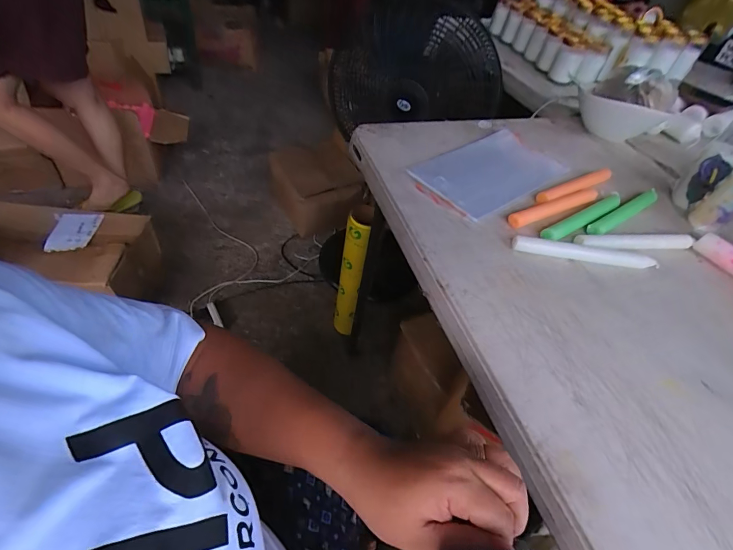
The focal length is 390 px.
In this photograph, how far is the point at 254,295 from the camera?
140.4cm

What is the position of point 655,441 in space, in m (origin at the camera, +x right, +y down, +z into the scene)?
(0.288, 0.165, 0.388)

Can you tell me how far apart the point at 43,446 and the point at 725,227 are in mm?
879

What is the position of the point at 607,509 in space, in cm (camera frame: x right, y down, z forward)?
(20.7, 20.2, 33.7)

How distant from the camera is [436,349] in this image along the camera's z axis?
94.6 cm

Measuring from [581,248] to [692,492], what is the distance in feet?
1.020

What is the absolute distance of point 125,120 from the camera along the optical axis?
1603mm

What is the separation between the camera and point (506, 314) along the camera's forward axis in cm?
47.1

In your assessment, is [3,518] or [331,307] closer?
[3,518]

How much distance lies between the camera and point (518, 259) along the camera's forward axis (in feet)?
1.767

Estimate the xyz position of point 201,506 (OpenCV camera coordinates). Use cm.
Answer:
(-8.2, 11.6, 19.5)

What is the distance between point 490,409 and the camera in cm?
42.7

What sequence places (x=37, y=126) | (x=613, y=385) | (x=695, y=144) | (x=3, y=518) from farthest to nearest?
(x=37, y=126)
(x=695, y=144)
(x=613, y=385)
(x=3, y=518)

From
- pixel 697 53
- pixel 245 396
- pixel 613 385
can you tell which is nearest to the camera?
pixel 245 396

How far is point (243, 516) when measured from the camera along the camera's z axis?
8.63 inches

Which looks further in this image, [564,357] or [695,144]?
[695,144]

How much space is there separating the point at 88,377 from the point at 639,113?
38.23 inches

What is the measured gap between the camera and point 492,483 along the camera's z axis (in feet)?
0.804

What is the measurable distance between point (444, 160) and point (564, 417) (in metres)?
0.446

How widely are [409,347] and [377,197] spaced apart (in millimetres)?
483

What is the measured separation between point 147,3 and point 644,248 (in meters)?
2.416

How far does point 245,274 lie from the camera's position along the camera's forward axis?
145.0 cm

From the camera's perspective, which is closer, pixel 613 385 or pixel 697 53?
pixel 613 385
